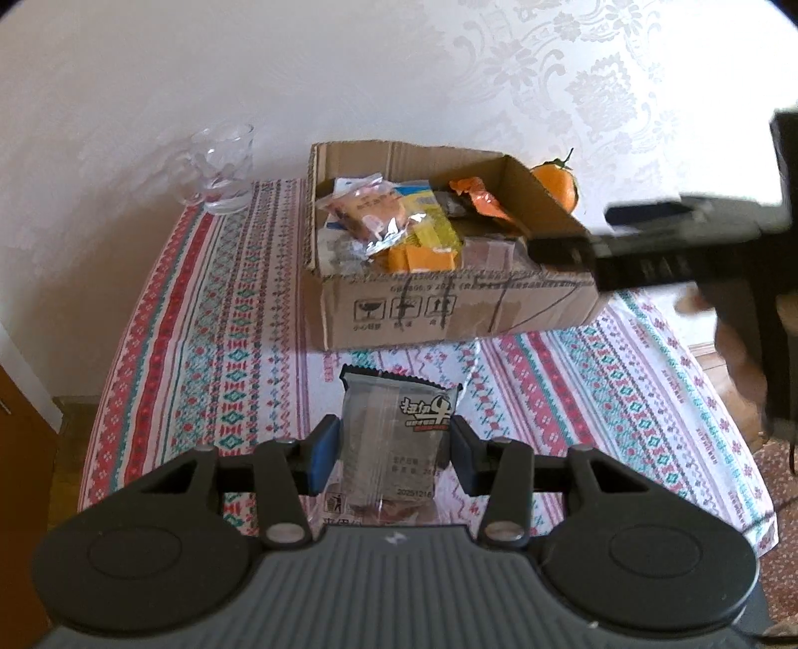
> Calling sorted(objects, key=lambda o: o.y) on pixel coordinates with y pointing down, which is last, the grey snack packet at pixel column 394, row 420 or the orange fruit at pixel column 555, row 176? Format: JSON
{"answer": "the grey snack packet"}
> Listing them left to right as the camera sees them, which should I name first, the orange fruit at pixel column 555, row 176 or the grey snack packet at pixel column 394, row 420? Format: JSON
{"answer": "the grey snack packet"}
> If you edit the photo so the orange fruit at pixel column 555, row 176 and the grey snack packet at pixel column 394, row 420 trade places, would the orange fruit at pixel column 555, row 176 then be on the left or right of the grey snack packet at pixel column 394, row 420? Format: JSON
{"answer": "left"}
